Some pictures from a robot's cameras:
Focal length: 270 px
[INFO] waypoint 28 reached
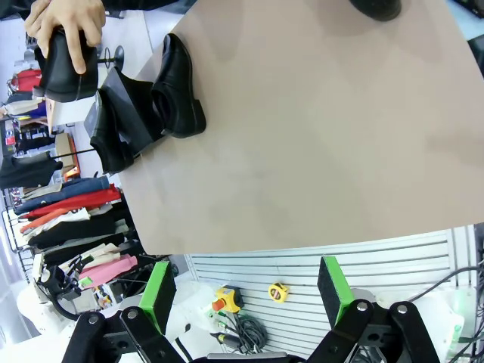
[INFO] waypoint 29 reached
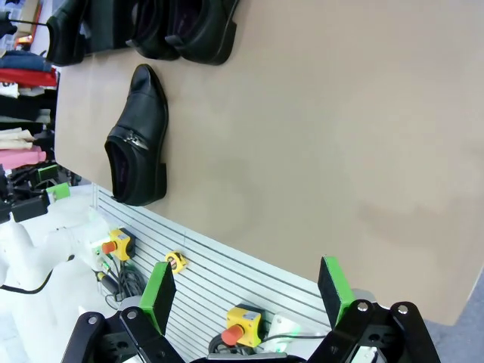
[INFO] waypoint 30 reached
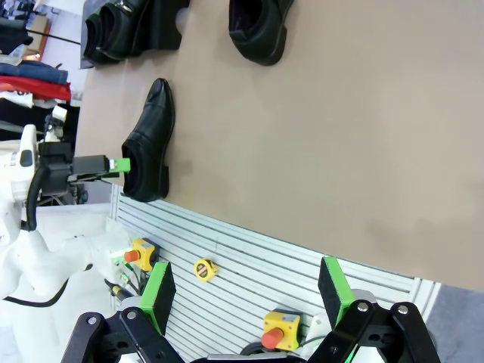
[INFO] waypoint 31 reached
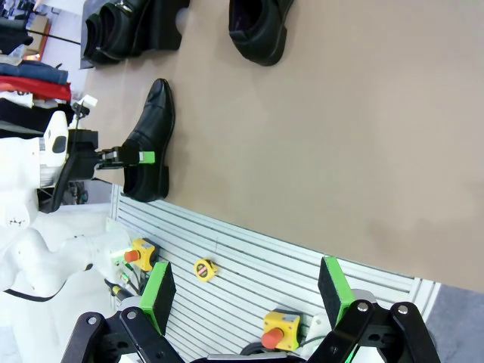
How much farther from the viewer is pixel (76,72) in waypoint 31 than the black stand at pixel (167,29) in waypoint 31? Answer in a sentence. The distance from the camera to pixel (76,72) in waypoint 31 minus the distance to the black stand at pixel (167,29) in waypoint 31 comes out to 265.9 cm.
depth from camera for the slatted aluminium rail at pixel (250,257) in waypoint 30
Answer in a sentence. Judging by eye, the slatted aluminium rail at pixel (250,257) in waypoint 30 is 64.3 cm from the camera.
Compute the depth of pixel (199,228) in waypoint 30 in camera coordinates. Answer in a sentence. Measured from the camera, pixel (199,228) in waypoint 30 is 73.1 cm away.
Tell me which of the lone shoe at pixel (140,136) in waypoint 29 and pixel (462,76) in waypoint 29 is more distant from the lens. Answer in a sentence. Between pixel (462,76) in waypoint 29 and the lone shoe at pixel (140,136) in waypoint 29, the one that lies farther from the camera is the lone shoe at pixel (140,136) in waypoint 29.
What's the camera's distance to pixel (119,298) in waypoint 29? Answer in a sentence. Pixel (119,298) in waypoint 29 has a depth from the camera of 90.5 cm.
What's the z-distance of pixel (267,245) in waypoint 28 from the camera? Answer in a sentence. In camera coordinates, pixel (267,245) in waypoint 28 has a depth of 57.6 cm.
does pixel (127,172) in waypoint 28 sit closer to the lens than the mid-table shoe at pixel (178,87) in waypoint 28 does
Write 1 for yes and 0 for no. 0
